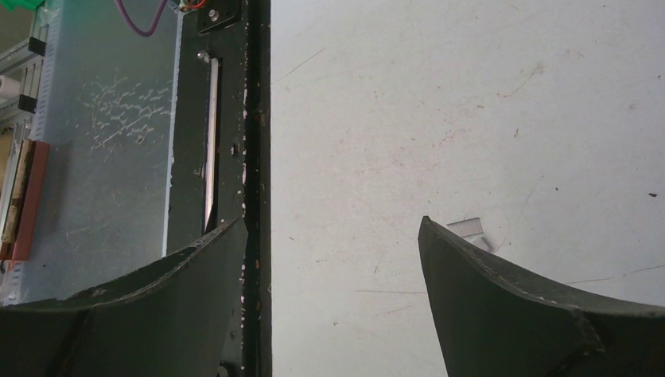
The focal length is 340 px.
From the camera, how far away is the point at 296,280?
34.2 cm

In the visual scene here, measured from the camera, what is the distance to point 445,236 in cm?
11.9

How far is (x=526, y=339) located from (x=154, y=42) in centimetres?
60.4

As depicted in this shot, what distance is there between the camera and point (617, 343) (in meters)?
0.049

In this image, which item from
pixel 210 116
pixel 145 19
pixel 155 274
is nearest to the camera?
pixel 155 274

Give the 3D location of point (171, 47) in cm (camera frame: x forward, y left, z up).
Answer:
(49.9, 23.5, 20.5)

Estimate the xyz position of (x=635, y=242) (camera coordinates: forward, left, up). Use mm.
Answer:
(232, -208, -37)

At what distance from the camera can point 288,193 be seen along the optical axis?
0.366m

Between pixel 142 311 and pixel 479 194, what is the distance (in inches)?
10.48

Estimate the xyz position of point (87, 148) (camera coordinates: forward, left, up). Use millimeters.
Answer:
(547, 392, 64)

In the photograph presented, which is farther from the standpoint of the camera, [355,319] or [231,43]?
[231,43]

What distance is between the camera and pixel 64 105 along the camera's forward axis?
23.81 inches

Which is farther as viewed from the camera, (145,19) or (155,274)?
(145,19)

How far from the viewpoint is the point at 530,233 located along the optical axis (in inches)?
10.25

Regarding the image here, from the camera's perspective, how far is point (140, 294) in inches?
2.88

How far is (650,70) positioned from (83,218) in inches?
26.76

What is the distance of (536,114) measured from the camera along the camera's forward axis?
273 mm

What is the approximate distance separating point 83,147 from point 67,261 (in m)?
0.181

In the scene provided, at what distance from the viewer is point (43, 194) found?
58.1cm

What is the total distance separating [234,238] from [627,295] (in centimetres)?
26.2

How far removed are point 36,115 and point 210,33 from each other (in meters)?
0.437

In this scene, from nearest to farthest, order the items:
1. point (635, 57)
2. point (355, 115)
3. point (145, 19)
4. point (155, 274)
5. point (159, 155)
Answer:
point (155, 274)
point (635, 57)
point (355, 115)
point (159, 155)
point (145, 19)

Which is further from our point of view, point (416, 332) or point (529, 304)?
point (416, 332)
